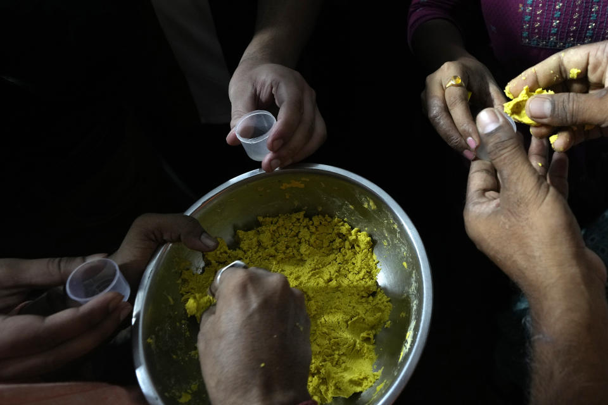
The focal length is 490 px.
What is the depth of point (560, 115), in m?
0.28
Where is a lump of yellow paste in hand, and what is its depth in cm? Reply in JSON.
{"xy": [520, 104], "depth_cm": 30.5}
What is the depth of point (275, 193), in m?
0.36
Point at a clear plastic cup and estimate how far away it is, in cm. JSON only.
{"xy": [96, 280], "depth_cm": 31.1}
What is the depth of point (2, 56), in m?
0.32
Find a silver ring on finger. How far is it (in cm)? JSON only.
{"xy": [220, 273], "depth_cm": 29.2}
